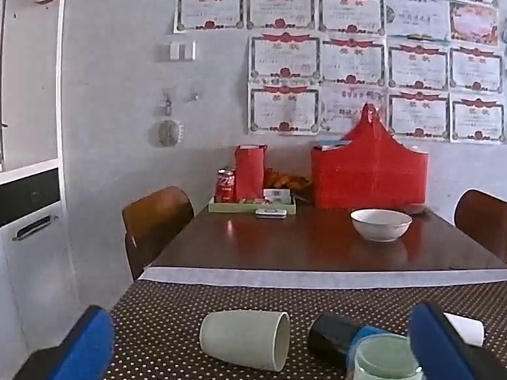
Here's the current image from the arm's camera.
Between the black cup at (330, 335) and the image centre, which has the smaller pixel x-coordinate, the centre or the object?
the centre

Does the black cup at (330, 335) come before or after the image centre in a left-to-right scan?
after

